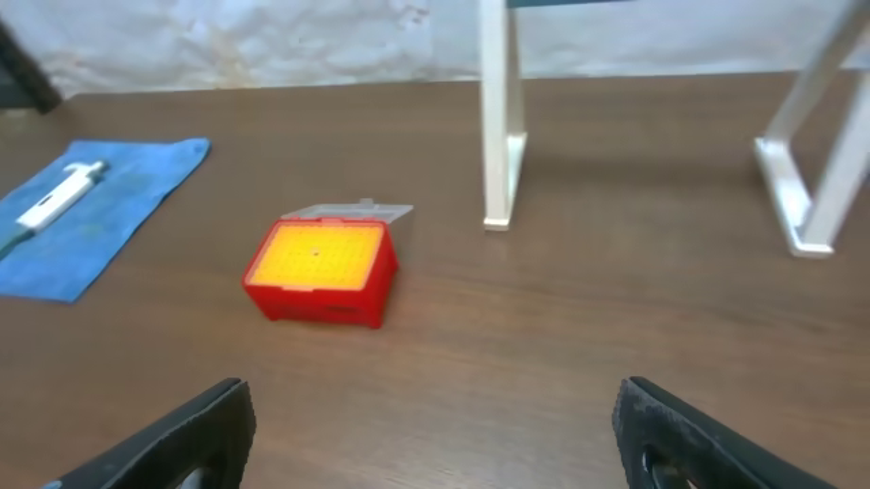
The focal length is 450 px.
The Euclidean distance from the gripper fingertips to the tip box at (x=320, y=272) is 31.9 cm.
